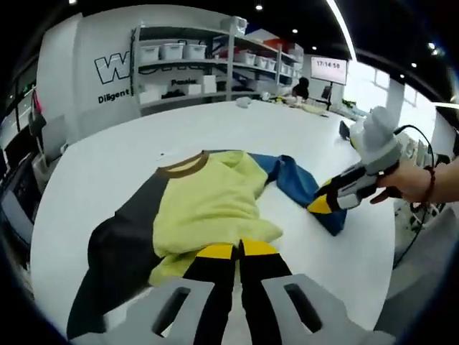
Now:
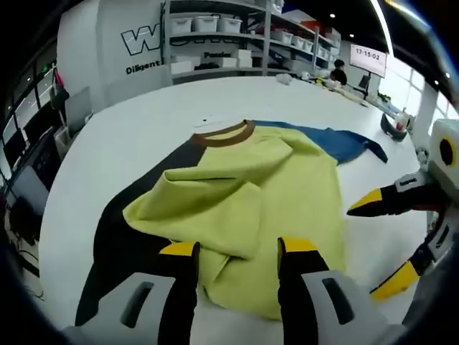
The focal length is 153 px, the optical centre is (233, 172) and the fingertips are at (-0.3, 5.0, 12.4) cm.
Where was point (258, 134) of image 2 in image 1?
[212, 163]
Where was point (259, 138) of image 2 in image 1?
[213, 166]
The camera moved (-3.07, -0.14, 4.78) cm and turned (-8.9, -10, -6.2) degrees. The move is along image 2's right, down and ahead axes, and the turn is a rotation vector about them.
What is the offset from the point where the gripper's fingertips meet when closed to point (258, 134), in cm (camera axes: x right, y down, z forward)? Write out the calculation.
Same point in image 1: (212, 163)
Lens distortion: small
Without the rotation = (212, 163) rotated by (8.9, 10, 6.2) degrees = (241, 138)
Disparity in x = 241 − 258 = -17 px
Pixels from centre = 241 − 233 = 8 px
Depth = (focal length × move right − pixels from centre × move ahead) ÷ disparity = (153 × (-3.07) − 8 × 4.78) ÷ (-17) = (-469.71 − 38.24) ÷ (-17) = -507.95 ÷ (-17) = 29.9 cm
Right of the camera ≈ 5.1 cm
Down from the camera ≈ -7.6 cm
From the fingertips = (right, down, depth) − fingertips = (5.1, -7.6, 29.9) − (-0.3, 5.0, 12.4) = (5.4, -12.6, 17.5) cm
Between the fingers? no
